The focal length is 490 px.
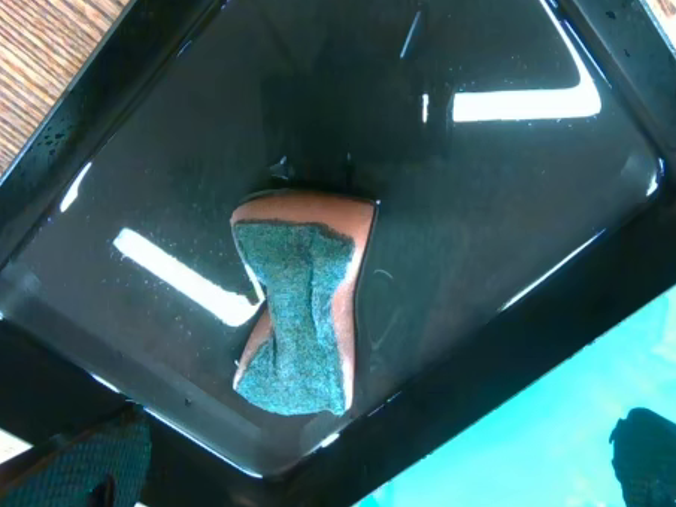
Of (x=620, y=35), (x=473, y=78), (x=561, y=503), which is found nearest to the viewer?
(x=620, y=35)

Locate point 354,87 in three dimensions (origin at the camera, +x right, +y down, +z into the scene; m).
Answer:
(0.006, -0.062, 0.181)

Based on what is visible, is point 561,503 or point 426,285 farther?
point 561,503

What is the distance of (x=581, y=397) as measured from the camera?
23.7 centimetres

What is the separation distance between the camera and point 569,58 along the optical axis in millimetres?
171

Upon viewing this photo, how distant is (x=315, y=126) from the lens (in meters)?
0.188

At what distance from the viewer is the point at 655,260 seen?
0.583 ft

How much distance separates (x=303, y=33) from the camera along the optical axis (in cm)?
17.4

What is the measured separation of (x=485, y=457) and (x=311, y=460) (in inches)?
3.74

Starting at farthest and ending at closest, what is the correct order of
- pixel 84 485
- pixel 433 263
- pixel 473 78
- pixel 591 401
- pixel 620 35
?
pixel 591 401 → pixel 433 263 → pixel 473 78 → pixel 620 35 → pixel 84 485

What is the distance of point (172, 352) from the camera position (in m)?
0.236

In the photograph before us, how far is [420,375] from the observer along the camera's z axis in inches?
9.15

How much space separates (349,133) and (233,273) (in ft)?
0.261

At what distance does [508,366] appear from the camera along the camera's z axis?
7.78 inches

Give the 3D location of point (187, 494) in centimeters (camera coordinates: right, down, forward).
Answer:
(-6.9, 11.2, 22.9)

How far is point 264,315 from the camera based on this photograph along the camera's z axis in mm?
211

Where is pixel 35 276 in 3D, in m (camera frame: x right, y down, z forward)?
(-0.130, 0.010, 0.221)

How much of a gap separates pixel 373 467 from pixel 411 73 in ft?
0.565

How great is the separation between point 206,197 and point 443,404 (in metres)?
0.135

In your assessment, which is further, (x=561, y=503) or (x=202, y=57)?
(x=561, y=503)

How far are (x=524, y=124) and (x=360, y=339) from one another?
0.119 meters

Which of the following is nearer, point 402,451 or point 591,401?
point 402,451

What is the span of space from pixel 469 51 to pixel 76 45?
0.462ft
